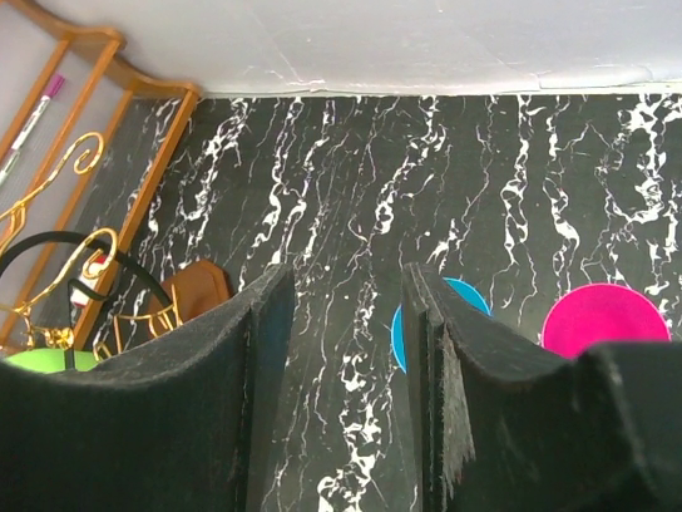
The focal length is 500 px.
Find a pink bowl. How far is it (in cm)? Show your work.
Pixel: (594, 314)
Edges: (542, 327), (655, 308)
Size in pixels = sqrt((655 - 542)^2 + (327 - 308)^2) = 115 px
Real size ≈ 7.6 cm
Distance from the camera = focal length * real size / size in pixels = 500 * 7.6 / 115 = 33.0 cm
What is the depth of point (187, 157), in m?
0.80
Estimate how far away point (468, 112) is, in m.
0.64
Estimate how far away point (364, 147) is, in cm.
67.8
